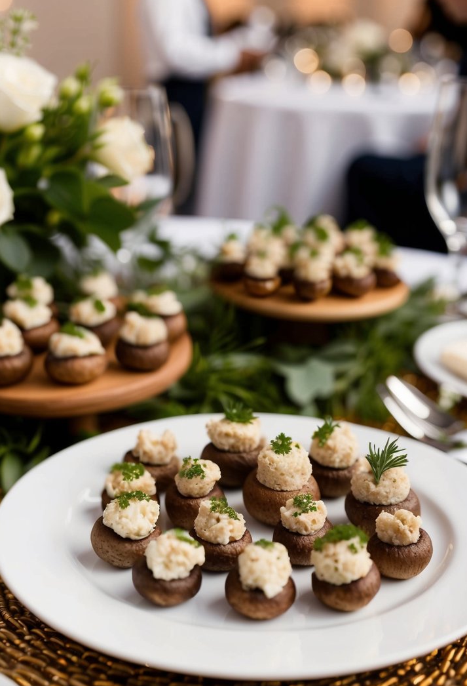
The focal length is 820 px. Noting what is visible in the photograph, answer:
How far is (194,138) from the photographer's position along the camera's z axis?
5.32 meters

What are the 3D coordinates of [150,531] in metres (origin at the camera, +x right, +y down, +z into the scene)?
(-0.06, 0.14, 0.61)

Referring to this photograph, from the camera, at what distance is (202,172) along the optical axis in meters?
3.96

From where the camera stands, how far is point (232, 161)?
358 centimetres

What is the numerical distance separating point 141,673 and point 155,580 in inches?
2.6

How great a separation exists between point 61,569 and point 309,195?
2.92m

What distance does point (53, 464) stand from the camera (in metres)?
0.73

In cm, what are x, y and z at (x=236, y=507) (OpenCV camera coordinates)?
(0, 14, 71)

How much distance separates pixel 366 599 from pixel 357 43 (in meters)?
3.99

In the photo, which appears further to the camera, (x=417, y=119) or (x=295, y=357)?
(x=417, y=119)

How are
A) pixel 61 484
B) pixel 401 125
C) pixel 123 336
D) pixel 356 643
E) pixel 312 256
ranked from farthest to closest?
pixel 401 125 > pixel 312 256 > pixel 123 336 > pixel 61 484 > pixel 356 643

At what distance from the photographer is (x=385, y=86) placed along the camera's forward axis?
391cm

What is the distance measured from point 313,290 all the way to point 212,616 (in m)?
0.59

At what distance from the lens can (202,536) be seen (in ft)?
1.98

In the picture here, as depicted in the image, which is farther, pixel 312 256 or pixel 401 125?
pixel 401 125

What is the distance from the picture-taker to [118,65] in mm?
8886

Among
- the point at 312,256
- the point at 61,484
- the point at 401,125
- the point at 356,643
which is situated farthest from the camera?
the point at 401,125

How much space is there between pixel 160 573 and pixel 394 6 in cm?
899

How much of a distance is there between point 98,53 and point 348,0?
2741mm

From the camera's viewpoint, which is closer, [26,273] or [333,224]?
[26,273]

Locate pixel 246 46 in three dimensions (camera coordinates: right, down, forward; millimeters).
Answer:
(87, -1958, 5387)

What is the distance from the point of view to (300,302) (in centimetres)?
110

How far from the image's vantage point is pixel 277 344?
1.15 meters
